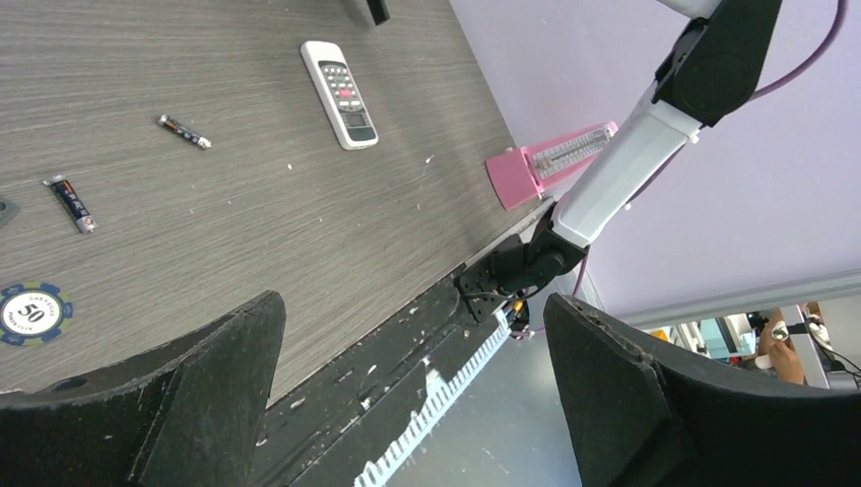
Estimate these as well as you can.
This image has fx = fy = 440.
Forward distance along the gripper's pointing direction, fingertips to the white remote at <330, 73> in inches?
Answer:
15.6 in
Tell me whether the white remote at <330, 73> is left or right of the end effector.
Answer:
Left
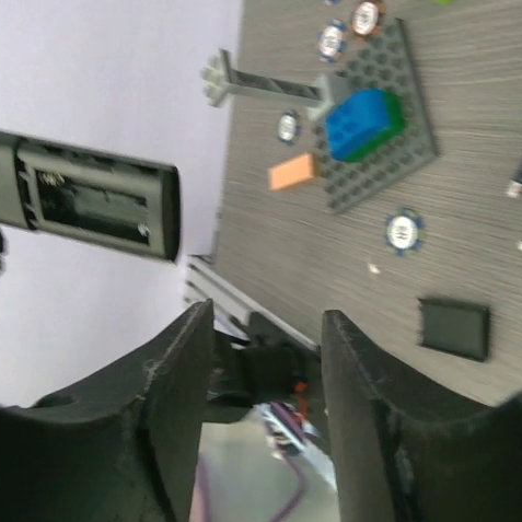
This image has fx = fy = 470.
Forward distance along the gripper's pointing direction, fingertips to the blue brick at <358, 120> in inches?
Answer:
9.5 in
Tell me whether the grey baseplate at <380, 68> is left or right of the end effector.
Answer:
Right
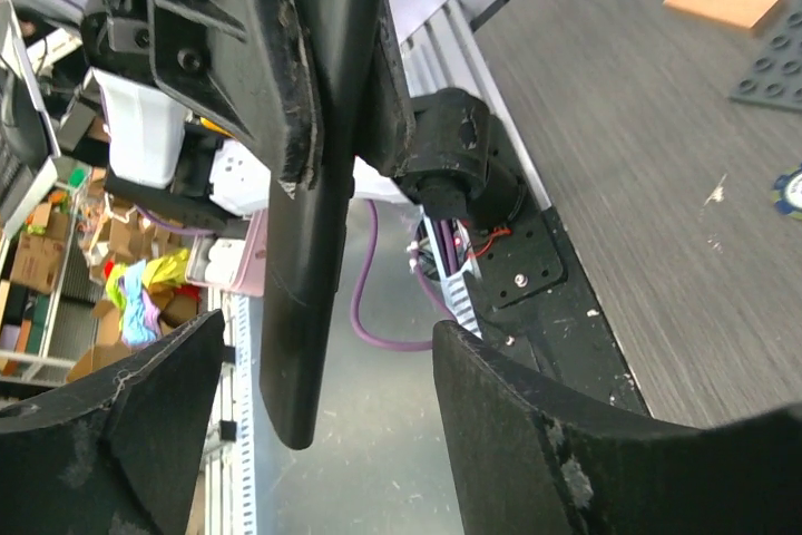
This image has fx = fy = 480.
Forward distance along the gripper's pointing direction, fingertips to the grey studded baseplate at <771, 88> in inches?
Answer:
8.4 in
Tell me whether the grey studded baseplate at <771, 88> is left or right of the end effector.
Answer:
Right
